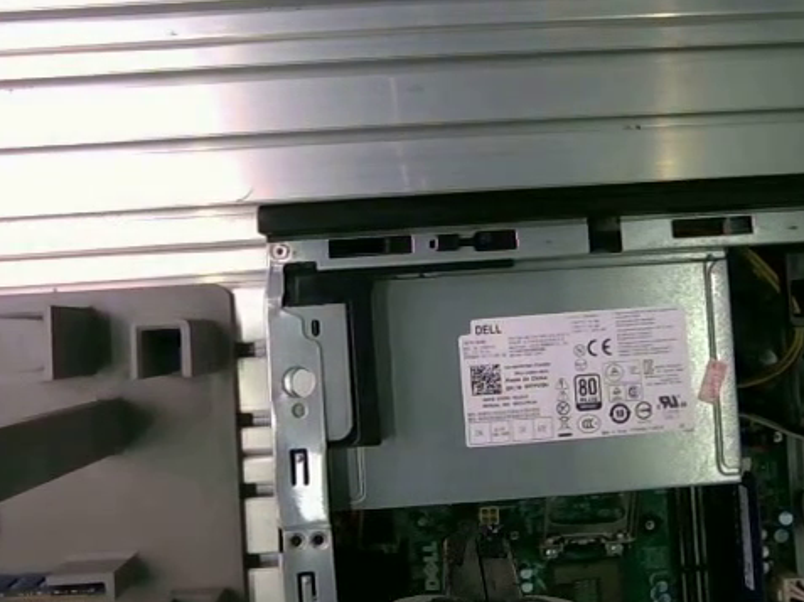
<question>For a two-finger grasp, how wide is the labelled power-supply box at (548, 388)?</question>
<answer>The estimated width of the labelled power-supply box at (548, 388) is 7.8 cm.</answer>
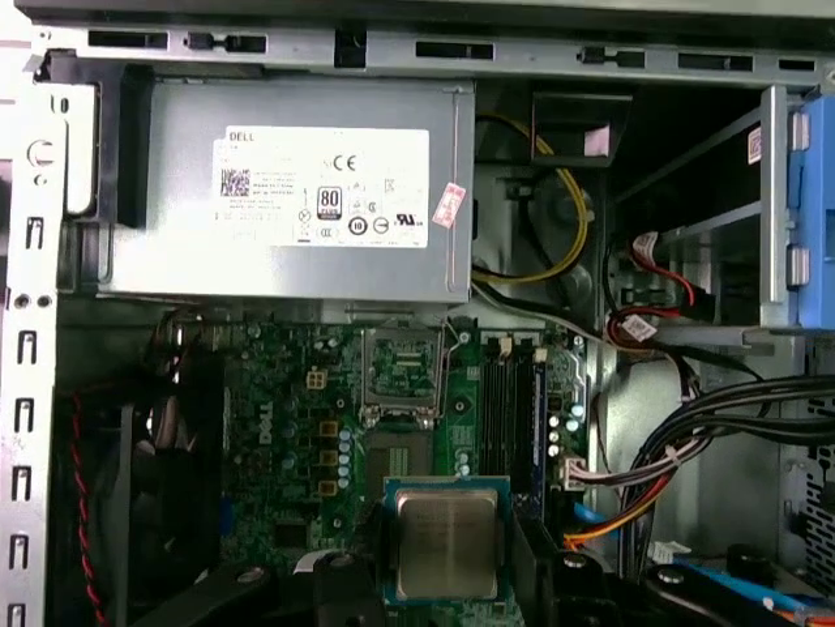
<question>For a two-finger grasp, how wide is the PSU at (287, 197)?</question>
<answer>The estimated width of the PSU at (287, 197) is 7.8 cm.</answer>
